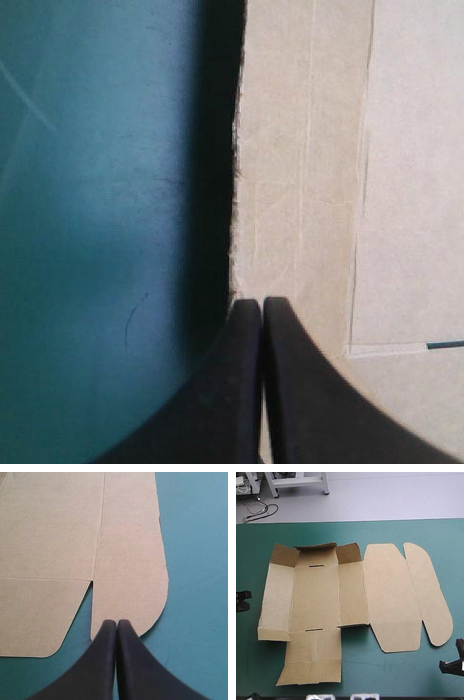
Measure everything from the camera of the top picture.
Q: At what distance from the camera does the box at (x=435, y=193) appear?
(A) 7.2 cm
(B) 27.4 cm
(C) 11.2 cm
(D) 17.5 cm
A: B
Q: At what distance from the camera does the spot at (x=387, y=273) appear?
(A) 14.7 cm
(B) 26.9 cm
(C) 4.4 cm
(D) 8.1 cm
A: B
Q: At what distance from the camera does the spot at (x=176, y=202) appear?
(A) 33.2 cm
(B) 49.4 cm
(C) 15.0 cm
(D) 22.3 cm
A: D
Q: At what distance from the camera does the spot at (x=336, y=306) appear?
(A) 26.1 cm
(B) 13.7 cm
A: A
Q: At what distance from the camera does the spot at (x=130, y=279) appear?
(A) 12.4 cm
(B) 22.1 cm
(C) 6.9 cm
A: B
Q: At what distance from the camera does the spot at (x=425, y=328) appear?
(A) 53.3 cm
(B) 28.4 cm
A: B
